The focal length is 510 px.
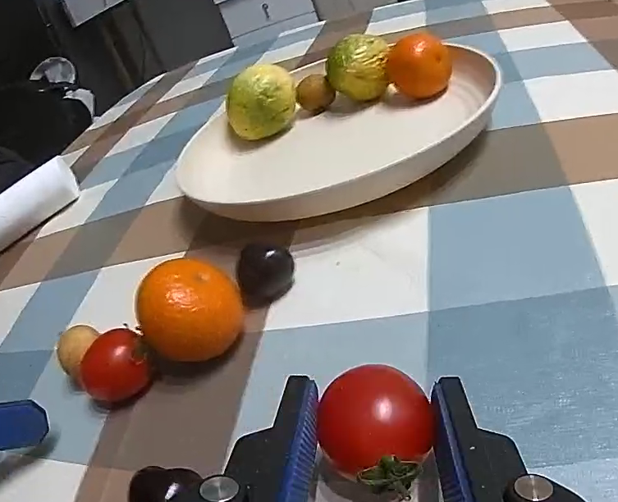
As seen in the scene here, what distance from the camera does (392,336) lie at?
174mm

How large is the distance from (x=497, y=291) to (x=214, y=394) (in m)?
0.112

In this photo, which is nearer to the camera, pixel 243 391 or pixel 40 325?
pixel 243 391

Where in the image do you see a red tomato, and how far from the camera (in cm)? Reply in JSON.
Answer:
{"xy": [375, 427], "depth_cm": 11.4}

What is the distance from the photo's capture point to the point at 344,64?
308mm

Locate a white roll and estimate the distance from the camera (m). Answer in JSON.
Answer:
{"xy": [17, 212], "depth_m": 0.390}

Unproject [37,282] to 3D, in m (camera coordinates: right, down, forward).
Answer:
(-0.196, 0.020, 0.324)

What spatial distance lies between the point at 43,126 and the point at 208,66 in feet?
1.288

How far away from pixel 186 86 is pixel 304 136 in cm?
33.3

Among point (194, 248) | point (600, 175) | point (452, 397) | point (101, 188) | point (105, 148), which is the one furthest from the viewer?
point (105, 148)

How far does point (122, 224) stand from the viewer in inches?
13.24

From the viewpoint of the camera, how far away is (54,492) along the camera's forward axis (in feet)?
0.561

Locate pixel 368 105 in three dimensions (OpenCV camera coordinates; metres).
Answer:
(0.039, -0.099, 0.331)

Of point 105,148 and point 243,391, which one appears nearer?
point 243,391

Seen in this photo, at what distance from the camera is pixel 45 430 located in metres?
0.178

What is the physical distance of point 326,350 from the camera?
182mm

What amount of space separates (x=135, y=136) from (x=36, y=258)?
194 millimetres

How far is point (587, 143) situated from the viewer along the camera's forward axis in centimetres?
22.3

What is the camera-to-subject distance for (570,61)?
303 mm
